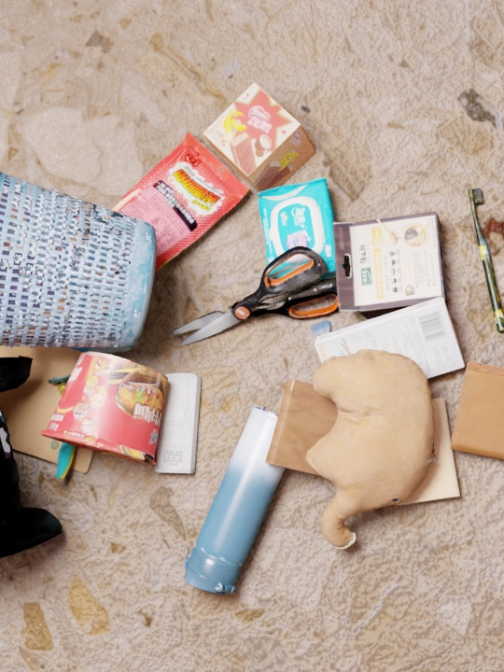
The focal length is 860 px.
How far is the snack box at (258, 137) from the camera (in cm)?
109.5
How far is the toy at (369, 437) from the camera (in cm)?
94.4
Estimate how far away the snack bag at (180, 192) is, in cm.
111.7
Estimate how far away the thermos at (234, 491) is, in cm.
99.6
